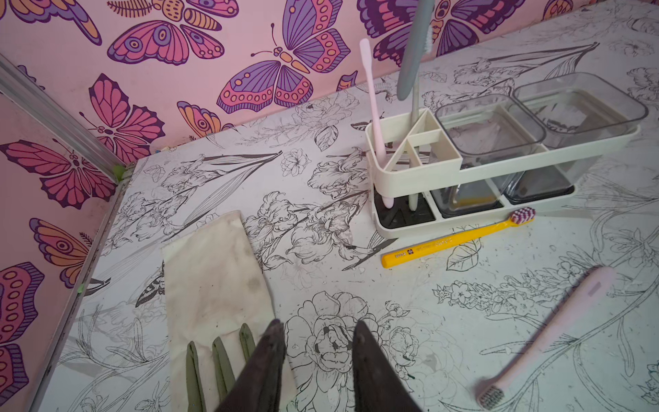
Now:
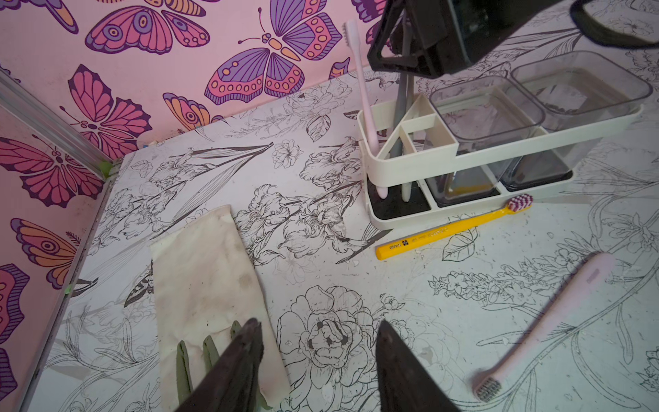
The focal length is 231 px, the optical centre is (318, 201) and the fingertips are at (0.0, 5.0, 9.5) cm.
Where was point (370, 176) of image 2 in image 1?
[377, 186]
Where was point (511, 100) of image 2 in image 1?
[513, 117]
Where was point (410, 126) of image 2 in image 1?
[416, 140]
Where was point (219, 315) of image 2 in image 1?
[228, 317]
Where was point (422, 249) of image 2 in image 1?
[426, 259]
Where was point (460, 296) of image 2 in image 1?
[464, 306]
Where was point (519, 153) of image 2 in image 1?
[521, 168]
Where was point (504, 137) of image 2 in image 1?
[506, 152]
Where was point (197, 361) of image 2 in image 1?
[206, 361]
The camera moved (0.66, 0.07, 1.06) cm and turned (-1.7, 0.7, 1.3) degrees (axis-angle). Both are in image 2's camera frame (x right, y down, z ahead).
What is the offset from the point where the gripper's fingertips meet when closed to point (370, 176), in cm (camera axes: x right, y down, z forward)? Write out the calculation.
Same point in image 1: (377, 186)
Lens distortion: small
Corrected for the turn = (377, 186) rotated by (1.7, -0.7, -1.3) degrees = (374, 178)
Parallax in x = 374 − 370 = 4 px, too small to triangulate
Depth ≈ 22.3 cm
Right of the camera = (x − centre x) × depth ÷ focal length = (370 − 318) × 22.3 ÷ 231 = 5.0 cm
Down from the camera = (y − centre y) × depth ÷ focal length = (176 − 201) × 22.3 ÷ 231 = -2.4 cm
From the fingertips = (right, down, depth) − fingertips = (5.0, -2.4, 22.3) − (0.0, 5.0, 9.5) = (5.0, -7.4, 12.8) cm
If I closed now, would that point be between the fingertips? no
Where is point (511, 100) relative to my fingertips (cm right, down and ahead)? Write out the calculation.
Same point in image 1: (513, 117)
Lens distortion: small
Corrected for the turn = (513, 117) rotated by (1.7, -0.7, -1.3) degrees = (508, 106)
Parallax in y = 106 − 100 = 6 px, too small to triangulate
Depth ≈ 21.9 cm
Right of the camera ≈ 18.4 cm
Down from the camera ≈ -9.0 cm
From the fingertips = (right, down, depth) − fingertips = (18.4, -9.0, 21.9) − (0.0, 5.0, 9.5) = (18.4, -14.0, 12.4) cm
If I closed now, would that point be between the fingertips? no
